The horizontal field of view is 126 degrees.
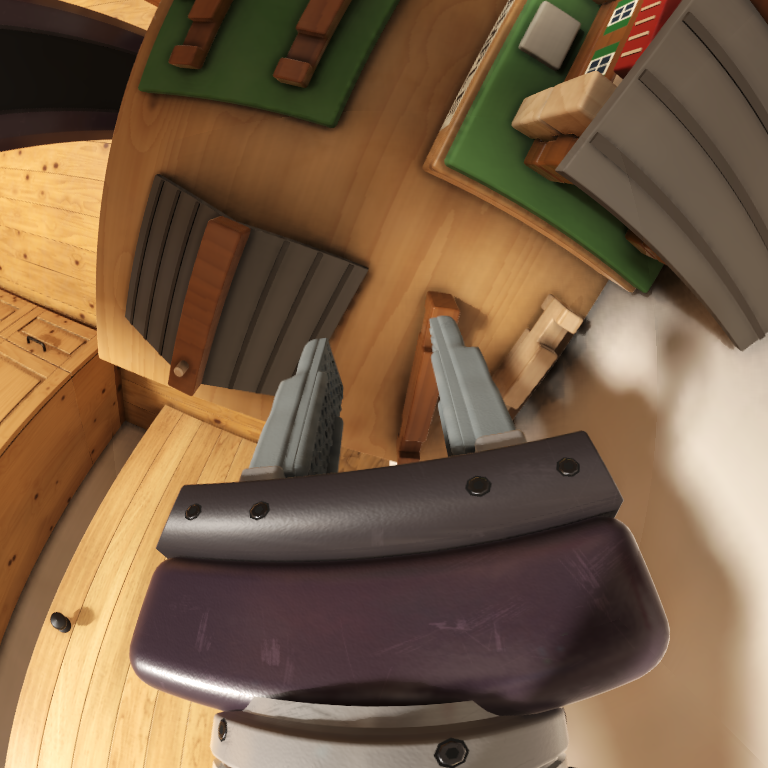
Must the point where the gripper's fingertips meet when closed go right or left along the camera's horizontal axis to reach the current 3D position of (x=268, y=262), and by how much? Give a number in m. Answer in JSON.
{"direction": "left", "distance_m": 0.077}

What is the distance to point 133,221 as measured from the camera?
215mm

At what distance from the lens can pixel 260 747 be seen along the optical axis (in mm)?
24

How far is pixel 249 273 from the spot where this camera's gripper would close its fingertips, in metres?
0.12

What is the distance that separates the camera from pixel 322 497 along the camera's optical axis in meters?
0.07

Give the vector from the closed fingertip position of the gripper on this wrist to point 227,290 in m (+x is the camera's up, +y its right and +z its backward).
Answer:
(0.050, -0.105, -0.058)

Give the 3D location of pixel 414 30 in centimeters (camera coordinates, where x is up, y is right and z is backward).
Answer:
(23.7, 2.0, -14.6)

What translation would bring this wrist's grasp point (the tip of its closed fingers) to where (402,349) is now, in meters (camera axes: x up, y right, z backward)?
(0.016, 0.015, -0.135)

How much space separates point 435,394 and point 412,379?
0.03 metres

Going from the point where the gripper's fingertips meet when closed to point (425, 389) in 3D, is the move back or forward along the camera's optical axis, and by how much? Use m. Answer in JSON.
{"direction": "forward", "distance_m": 0.115}

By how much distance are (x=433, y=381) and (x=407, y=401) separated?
0.145 ft

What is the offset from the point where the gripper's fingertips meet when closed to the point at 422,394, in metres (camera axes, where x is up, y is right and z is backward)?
(-0.021, 0.030, -0.117)

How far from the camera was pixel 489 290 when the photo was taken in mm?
258

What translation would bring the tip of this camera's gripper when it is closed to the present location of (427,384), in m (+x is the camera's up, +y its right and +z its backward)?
(-0.013, 0.033, -0.112)

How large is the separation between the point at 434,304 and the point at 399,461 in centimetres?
15.1

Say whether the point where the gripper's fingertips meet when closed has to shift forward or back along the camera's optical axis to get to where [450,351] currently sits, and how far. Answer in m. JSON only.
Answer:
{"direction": "back", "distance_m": 0.037}

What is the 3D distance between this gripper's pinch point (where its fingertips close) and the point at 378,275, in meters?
0.12

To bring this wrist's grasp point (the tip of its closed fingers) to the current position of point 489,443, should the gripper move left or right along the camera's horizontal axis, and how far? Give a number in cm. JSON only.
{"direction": "right", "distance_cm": 2.5}

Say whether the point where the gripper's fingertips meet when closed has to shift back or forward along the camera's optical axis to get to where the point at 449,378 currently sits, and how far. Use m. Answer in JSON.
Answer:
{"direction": "back", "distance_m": 0.048}

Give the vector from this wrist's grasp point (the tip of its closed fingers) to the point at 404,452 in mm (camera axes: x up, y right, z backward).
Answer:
(-76, 19, -164)
